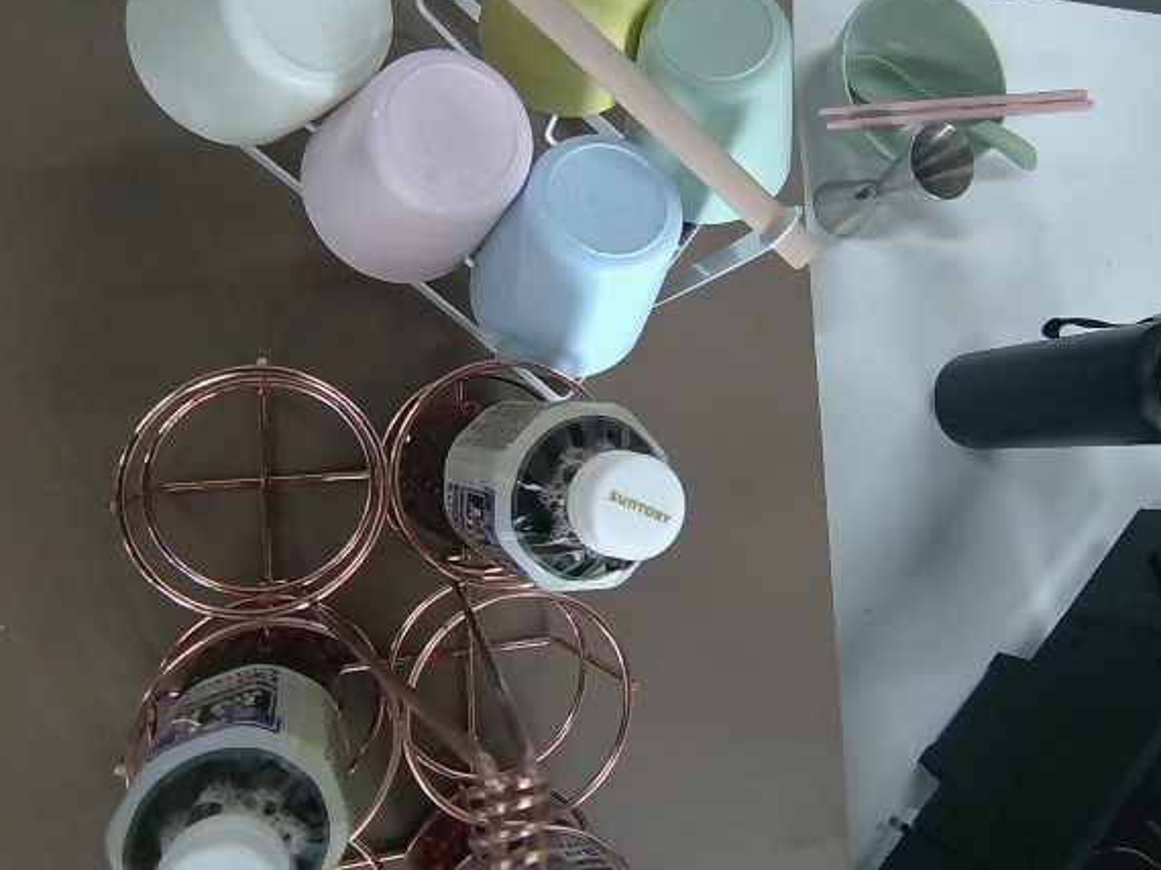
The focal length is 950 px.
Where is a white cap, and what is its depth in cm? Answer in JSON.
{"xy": [587, 496], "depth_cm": 26.5}
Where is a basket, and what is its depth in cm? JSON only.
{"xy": [249, 483], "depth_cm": 42.8}
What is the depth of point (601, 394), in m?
0.493
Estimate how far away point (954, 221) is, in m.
0.705
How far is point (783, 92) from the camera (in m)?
0.366
